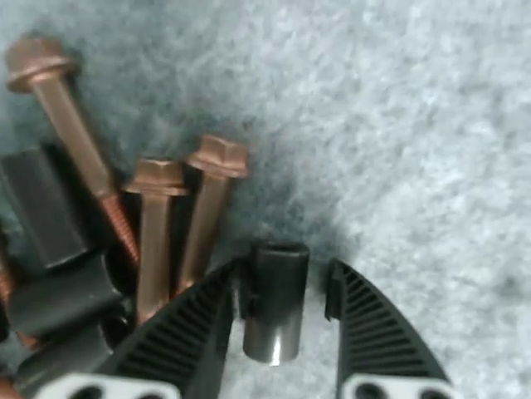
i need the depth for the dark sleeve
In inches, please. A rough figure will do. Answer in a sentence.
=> In this image, the depth of the dark sleeve is roughly 4 inches.
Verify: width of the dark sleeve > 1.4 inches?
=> no
